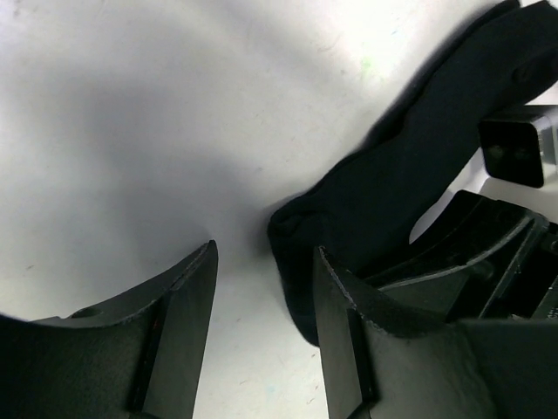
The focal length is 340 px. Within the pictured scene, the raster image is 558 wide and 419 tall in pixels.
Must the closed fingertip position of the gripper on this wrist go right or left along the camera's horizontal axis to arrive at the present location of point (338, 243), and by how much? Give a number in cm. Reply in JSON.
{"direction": "right", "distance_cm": 4.0}

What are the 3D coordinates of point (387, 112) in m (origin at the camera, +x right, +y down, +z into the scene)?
(0.056, -0.050, 0.172)

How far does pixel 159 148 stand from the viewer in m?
0.12

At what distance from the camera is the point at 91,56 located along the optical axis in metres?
0.10

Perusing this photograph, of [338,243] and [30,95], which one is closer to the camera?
[30,95]

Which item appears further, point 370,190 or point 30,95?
point 370,190

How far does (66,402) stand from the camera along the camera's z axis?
0.165 ft

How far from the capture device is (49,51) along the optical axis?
9.4cm

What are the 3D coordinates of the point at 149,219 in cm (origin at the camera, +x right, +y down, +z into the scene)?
(-4.9, 0.3, 13.1)

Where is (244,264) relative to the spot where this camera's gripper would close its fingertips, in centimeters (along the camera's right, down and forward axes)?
(-1.0, 0.8, 1.8)

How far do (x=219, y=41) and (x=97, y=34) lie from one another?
38mm

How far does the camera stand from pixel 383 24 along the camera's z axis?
0.15 m

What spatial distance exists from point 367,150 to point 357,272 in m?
0.08

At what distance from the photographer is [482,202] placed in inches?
7.65

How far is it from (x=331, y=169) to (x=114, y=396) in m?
0.13

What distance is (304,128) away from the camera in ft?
0.49

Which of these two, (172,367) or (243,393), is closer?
(172,367)

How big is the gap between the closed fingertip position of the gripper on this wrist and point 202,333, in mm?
43

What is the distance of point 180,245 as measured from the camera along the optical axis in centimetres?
14.3

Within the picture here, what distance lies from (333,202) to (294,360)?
0.12 meters

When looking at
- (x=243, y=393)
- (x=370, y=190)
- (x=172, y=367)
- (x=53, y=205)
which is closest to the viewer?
(x=172, y=367)

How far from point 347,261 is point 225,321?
0.08m

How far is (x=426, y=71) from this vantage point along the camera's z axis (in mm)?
173

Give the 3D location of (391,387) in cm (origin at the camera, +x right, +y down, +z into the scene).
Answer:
(1.8, 2.8, 5.5)

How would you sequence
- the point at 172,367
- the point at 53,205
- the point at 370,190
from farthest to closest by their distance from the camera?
the point at 370,190 > the point at 53,205 > the point at 172,367

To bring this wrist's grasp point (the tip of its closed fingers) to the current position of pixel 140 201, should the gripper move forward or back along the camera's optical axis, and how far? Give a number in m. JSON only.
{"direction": "back", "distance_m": 0.023}

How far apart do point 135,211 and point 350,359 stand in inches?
3.69
